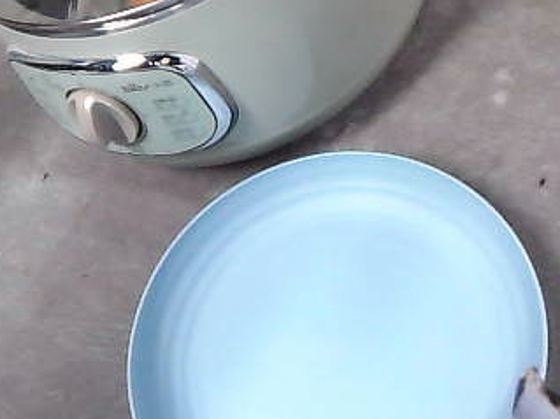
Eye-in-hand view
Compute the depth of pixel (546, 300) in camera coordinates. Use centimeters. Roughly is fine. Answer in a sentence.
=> Pixel (546, 300) has a depth from the camera of 37 cm.
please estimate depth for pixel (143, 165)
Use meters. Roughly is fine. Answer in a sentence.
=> Pixel (143, 165) has a depth from the camera of 0.49 m.
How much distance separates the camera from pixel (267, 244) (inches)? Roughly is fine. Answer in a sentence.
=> Pixel (267, 244) sits 17 in from the camera.
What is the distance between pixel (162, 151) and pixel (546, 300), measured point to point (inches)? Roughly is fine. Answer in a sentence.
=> As the crow flies, pixel (162, 151) to pixel (546, 300) is 8 in.
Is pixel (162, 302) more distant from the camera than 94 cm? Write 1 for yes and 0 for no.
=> 0
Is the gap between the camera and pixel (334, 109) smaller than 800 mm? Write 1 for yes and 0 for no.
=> 1
